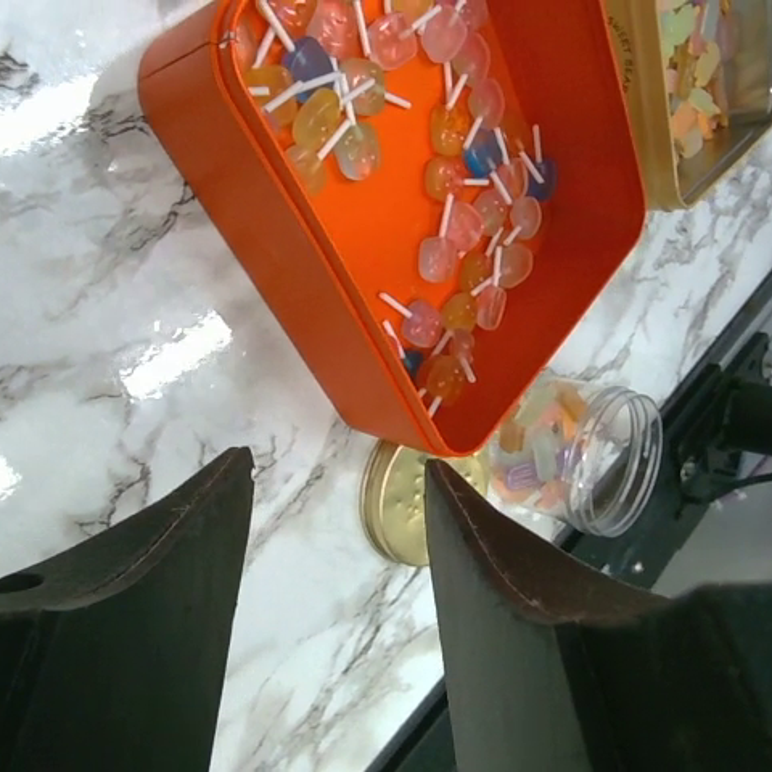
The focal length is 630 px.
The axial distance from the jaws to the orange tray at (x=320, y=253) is 8.2 cm.
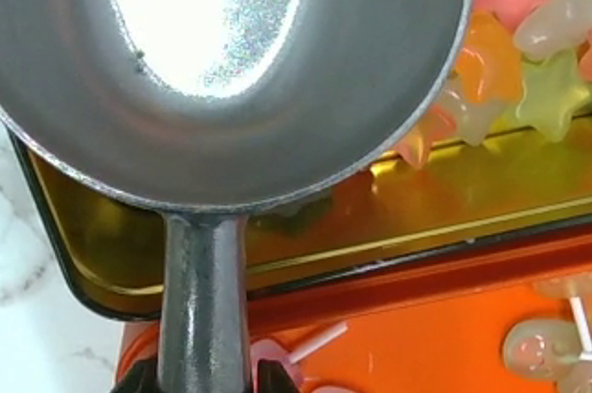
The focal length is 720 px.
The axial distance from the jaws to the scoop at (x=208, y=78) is 3.6 cm.
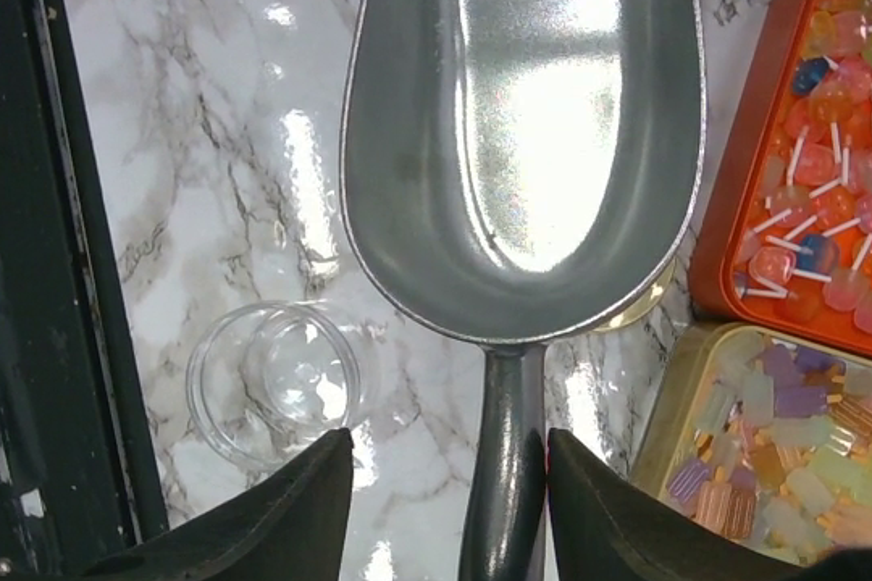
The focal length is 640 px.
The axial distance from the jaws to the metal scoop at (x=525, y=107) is 6.4 cm.
